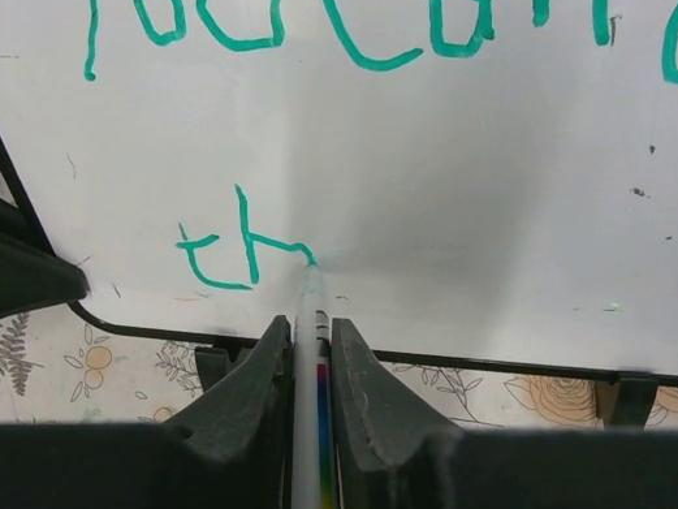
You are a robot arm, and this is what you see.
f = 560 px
**Question:** Depth of pixel (x=623, y=305) from the viewer?
**Answer:** Estimated at 184 millimetres.

**Question:** What is the direct line distance between the white marker seen at (x=310, y=374) and pixel (x=564, y=451)?
**Answer:** My estimate is 91 millimetres.

**Question:** Camera distance of pixel (x=190, y=262)?
**Answer:** Pixel (x=190, y=262) sits about 204 millimetres away.

**Question:** Where along the depth axis is the white marker seen at (x=310, y=374), counting from the camera?
**Answer:** The camera is 121 millimetres from the white marker seen at (x=310, y=374).

**Question:** What depth does the camera see pixel (x=564, y=451) at?
**Answer:** The depth is 33 millimetres.

**Question:** Which has the larger depth value, pixel (x=420, y=95) or pixel (x=374, y=199)?
**Answer:** Pixel (x=374, y=199) is the farther one.

**Question:** What's the camera's distance to pixel (x=258, y=197)?
**Answer:** The camera is 179 millimetres from pixel (x=258, y=197).

